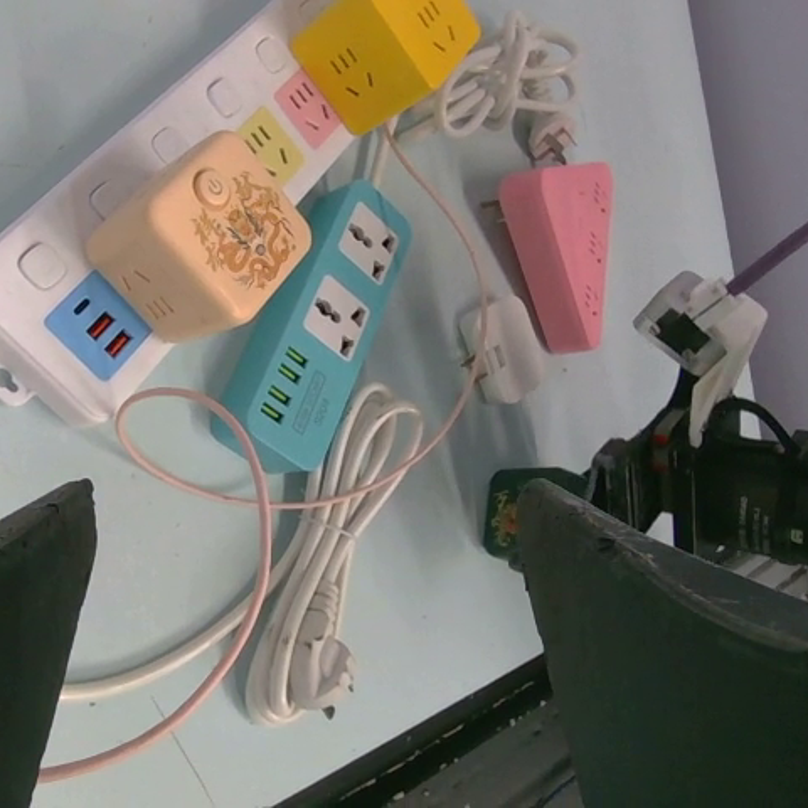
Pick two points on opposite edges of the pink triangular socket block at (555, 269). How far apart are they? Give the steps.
True size ~ 12.6 cm
Opposite edges: (555, 167), (555, 352)
Size in pixels = 352 - 167 = 185 px
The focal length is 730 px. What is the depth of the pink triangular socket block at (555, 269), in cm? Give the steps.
Distance from the camera = focal length * true size / size in pixels = 730 * 12.6 / 185 = 49.7 cm
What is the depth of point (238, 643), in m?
0.326
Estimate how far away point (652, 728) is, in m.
0.090
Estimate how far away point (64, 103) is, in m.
0.320
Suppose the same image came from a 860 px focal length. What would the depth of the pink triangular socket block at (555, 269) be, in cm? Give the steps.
Distance from the camera = focal length * true size / size in pixels = 860 * 12.6 / 185 = 58.6 cm
